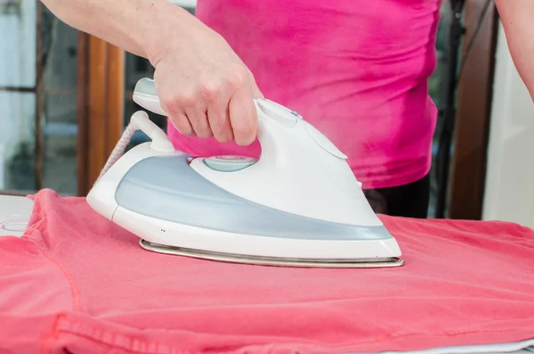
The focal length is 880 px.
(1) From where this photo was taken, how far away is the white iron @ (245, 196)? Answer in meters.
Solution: Estimated at 0.778 m.
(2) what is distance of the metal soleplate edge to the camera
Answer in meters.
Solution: Maybe 0.752 m.
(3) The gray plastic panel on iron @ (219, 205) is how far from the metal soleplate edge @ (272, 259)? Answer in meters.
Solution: Estimated: 0.068 m.
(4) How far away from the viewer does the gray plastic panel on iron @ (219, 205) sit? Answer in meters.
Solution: 0.774 m.
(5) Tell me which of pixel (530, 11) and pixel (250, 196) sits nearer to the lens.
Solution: Looks like pixel (250, 196).
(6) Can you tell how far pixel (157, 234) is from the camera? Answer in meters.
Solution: Roughly 0.760 m.
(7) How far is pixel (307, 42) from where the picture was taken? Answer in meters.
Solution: Its depth is about 0.917 m.
